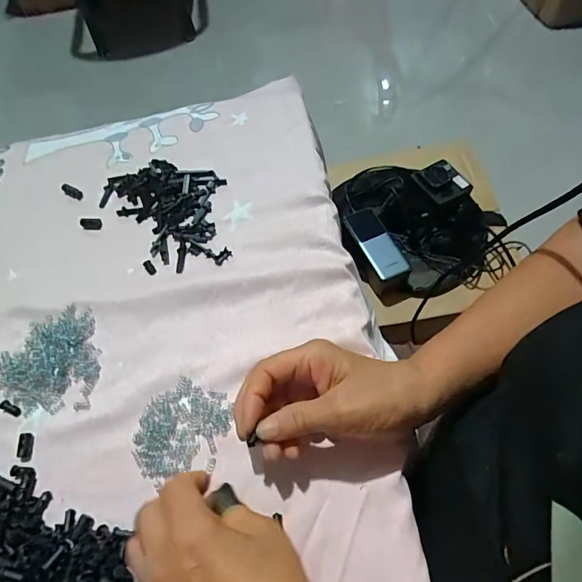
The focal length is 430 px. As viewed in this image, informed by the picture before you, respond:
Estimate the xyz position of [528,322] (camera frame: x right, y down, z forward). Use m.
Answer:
(0.176, 0.024, 0.320)

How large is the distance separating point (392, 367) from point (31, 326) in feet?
1.079

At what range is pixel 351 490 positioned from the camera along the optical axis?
31.7cm

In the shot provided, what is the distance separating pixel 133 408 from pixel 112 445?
3.2cm

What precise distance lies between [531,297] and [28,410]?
42.0cm

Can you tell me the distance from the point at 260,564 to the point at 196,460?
0.122 m

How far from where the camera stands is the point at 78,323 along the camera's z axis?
39.8 centimetres

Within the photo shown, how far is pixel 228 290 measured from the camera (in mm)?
404

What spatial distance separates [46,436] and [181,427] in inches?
4.44

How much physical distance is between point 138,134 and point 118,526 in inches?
16.42

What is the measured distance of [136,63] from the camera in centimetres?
155.4

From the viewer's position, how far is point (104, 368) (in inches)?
14.98

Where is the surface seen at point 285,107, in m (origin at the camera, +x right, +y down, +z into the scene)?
(-0.007, -0.220, 0.517)

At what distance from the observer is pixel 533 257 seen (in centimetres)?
36.0

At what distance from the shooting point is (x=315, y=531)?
0.307 meters

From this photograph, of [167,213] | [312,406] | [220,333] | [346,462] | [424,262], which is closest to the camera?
[312,406]

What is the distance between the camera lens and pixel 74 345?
15.22 inches

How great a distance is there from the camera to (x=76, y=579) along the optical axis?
0.960ft

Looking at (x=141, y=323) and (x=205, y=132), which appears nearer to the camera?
(x=141, y=323)

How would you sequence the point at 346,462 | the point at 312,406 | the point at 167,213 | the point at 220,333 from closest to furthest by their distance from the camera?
the point at 312,406
the point at 346,462
the point at 220,333
the point at 167,213

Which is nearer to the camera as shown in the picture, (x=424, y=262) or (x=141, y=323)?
(x=141, y=323)

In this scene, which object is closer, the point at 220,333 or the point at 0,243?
the point at 220,333

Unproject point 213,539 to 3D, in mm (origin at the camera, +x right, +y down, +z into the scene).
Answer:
(-41, 133, 231)
